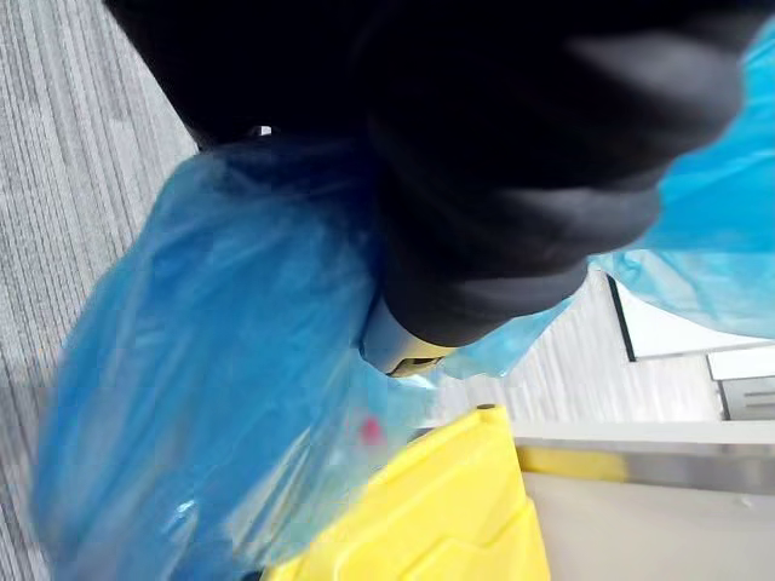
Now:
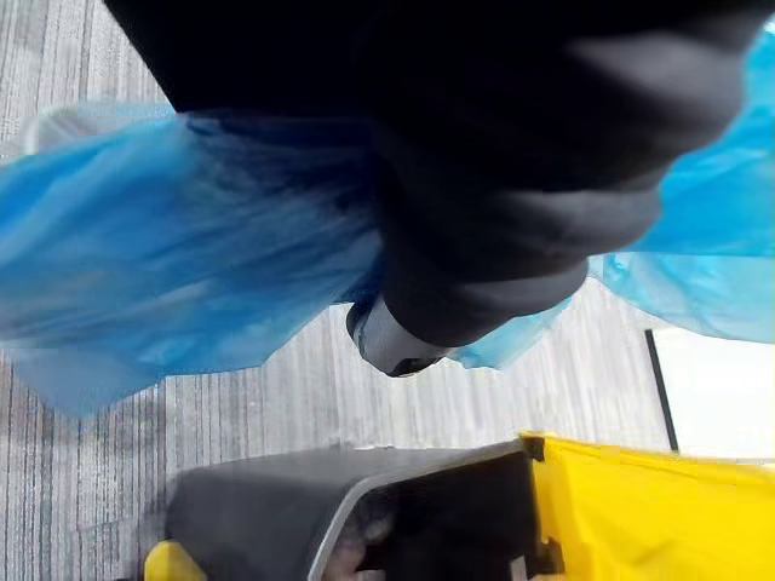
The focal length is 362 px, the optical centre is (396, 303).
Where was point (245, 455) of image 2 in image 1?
hidden
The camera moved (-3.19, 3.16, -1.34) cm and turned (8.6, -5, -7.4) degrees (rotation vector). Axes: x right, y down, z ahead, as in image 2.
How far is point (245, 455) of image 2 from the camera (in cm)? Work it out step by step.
Match in image 1: hidden, so can't triangulate
Depth ≈ 59.4 cm
